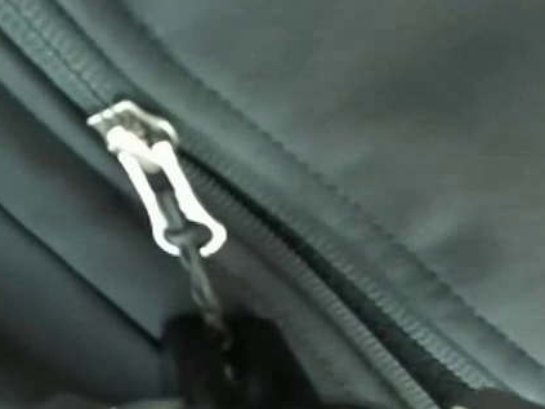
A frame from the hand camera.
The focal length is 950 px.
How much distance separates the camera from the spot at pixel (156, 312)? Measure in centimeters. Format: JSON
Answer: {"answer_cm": 18.0}
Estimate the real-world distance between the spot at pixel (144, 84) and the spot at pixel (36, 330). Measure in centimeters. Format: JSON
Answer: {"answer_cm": 5.0}
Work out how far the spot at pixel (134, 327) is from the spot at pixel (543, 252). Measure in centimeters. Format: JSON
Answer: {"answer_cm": 7.8}
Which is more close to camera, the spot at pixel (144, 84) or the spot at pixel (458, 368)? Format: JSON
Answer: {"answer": "spot at pixel (144, 84)"}
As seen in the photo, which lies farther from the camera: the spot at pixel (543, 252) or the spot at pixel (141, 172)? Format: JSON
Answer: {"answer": "spot at pixel (543, 252)"}
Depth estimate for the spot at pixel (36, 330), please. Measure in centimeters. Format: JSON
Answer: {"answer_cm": 17.3}
